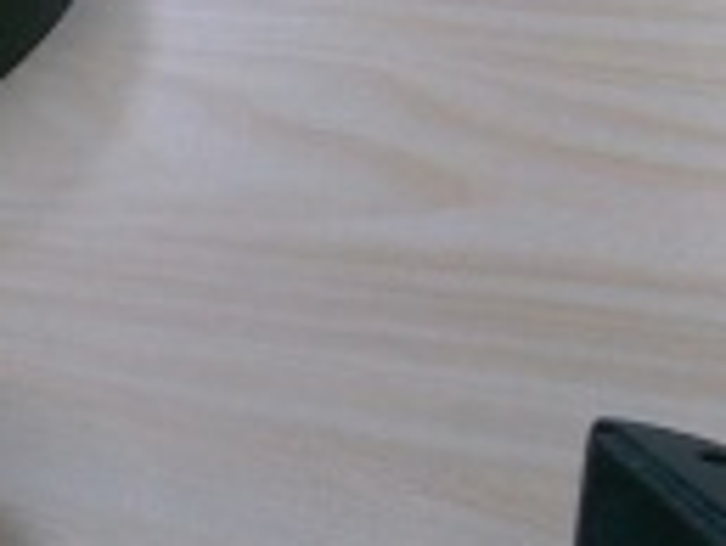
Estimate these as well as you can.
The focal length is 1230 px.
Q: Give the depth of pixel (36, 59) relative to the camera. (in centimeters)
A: 24.9 centimeters
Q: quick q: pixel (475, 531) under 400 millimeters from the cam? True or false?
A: true
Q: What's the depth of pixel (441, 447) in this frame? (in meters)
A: 0.179 meters
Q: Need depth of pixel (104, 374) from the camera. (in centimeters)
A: 19.3 centimeters
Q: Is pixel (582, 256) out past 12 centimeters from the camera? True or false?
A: true
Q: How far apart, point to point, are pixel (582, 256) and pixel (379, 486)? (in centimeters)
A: 5.1 centimeters
